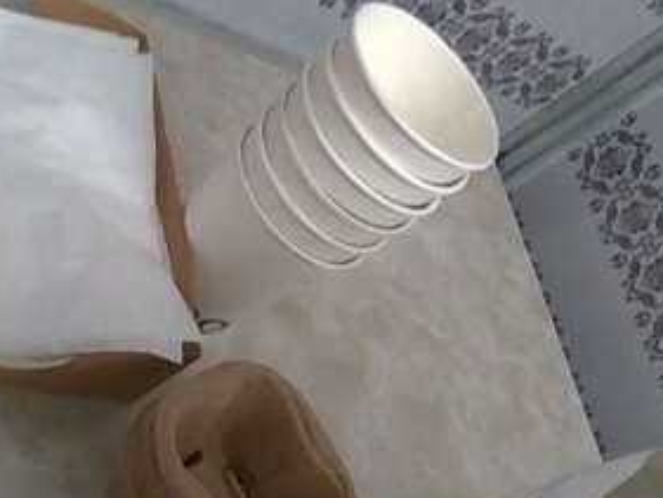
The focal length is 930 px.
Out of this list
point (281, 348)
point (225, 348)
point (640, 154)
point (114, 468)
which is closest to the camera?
point (114, 468)

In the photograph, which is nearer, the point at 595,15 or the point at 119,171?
the point at 119,171

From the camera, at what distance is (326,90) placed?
41.3cm

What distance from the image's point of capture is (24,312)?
38.8 centimetres

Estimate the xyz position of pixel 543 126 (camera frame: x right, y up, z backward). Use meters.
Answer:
(0.199, 0.114, -0.974)

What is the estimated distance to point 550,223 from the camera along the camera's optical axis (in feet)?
3.195

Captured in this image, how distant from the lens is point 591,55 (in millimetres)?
919

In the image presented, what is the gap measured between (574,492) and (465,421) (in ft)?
1.564

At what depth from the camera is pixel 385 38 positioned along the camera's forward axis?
445 millimetres

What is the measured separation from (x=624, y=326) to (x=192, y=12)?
18.79 inches

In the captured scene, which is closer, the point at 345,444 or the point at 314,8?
the point at 345,444

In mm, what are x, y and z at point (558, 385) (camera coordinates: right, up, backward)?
(186, -116, -814)

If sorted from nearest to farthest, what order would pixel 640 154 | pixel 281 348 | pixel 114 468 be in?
pixel 114 468, pixel 281 348, pixel 640 154

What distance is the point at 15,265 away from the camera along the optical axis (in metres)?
0.398

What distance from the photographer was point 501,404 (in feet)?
2.403

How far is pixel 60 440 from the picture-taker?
42.6cm

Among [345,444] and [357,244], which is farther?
[345,444]

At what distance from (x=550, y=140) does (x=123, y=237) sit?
2.007 ft

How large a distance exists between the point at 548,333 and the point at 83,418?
50.7cm

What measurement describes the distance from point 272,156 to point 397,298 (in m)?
0.290

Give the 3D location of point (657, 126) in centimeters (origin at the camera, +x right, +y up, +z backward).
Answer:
(28.6, 10.5, -92.5)

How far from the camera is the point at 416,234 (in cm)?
77.0

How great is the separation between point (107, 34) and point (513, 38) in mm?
444
